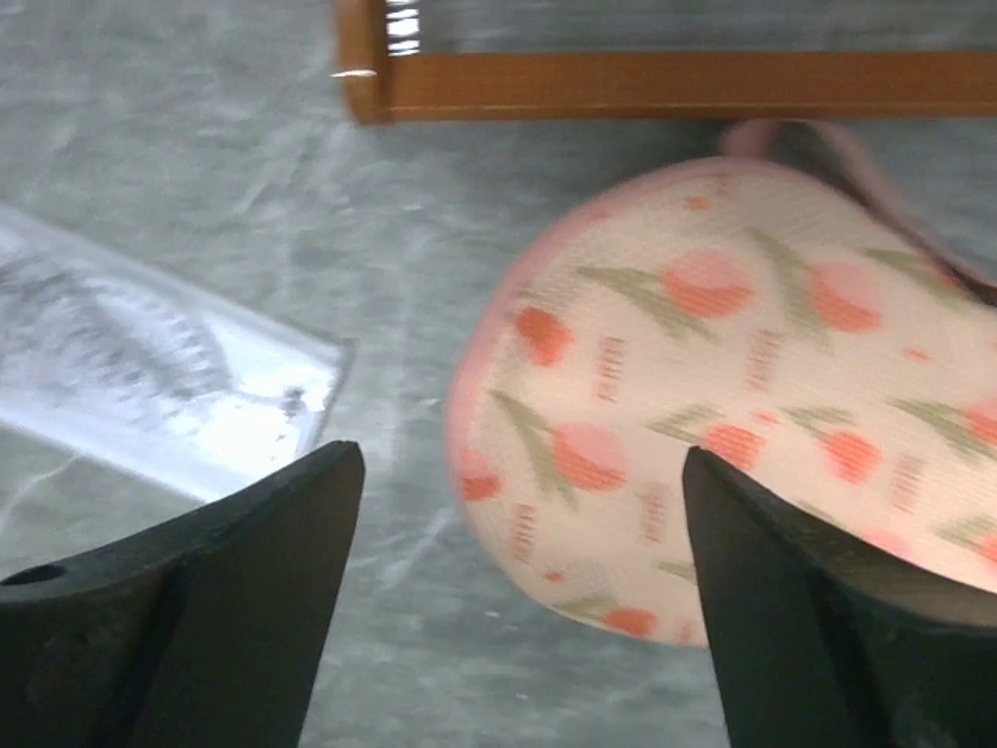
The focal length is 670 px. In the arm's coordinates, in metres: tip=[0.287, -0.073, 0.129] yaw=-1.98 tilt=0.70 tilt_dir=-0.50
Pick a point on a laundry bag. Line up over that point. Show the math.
Laundry bag: at (737, 315)
Where the gripper would land: (514, 388)
Offset right in the picture ≈ 0.072 m
Offset up in the picture ≈ 0.025 m
Picture right, in the arm's axes = (cos(yaw), sin(yaw)) = (cos(-1.98), sin(-1.98)) = (-0.398, -0.917)
Picture up, in the arm's axes = (-sin(yaw), cos(yaw)) = (0.917, -0.398)
Move = offset right * picture right + offset up * picture up = 0.072 * (-0.398, -0.917) + 0.025 * (0.917, -0.398) = (-0.006, -0.076) m
Target = tip + move = (0.287, -0.073) + (-0.006, -0.076) = (0.281, -0.149) m
Distance to move = sqrt((-0.006)^2 + (-0.076)^2) = 0.076 m
Lined up before moving (within 0.02 m)? 0.076 >= 0.02, so no
